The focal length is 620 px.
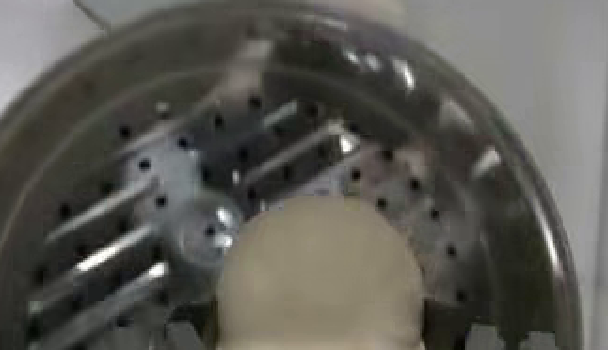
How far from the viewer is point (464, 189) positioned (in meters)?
0.351

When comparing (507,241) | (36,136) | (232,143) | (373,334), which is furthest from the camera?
(232,143)

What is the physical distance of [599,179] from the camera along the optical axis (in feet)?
1.858

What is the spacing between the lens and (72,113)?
321mm

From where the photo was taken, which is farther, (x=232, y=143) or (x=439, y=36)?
(x=439, y=36)

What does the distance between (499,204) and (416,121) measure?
65mm

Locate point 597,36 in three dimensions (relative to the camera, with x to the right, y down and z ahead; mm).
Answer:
(285, -135, 601)

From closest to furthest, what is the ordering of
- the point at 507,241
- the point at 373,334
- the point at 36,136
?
1. the point at 373,334
2. the point at 36,136
3. the point at 507,241

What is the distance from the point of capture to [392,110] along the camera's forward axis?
1.172 ft

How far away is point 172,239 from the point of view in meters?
0.342

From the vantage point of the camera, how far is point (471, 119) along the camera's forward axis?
31.2 centimetres

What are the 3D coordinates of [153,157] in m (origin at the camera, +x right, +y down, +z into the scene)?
(-0.086, -0.010, 0.352)

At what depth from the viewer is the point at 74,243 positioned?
13.06 inches

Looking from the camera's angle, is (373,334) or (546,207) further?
(546,207)

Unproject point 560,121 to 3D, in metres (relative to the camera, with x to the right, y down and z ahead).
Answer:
(0.237, -0.050, 0.573)

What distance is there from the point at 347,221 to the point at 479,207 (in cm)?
13.5

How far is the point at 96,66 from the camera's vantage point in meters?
0.288

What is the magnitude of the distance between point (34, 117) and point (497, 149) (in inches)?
8.82

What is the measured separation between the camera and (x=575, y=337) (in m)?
0.293

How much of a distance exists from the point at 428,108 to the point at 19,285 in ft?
0.772

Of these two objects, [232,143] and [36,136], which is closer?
[36,136]

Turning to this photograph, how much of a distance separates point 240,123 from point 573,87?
370 mm

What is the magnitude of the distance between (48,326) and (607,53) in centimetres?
54.7
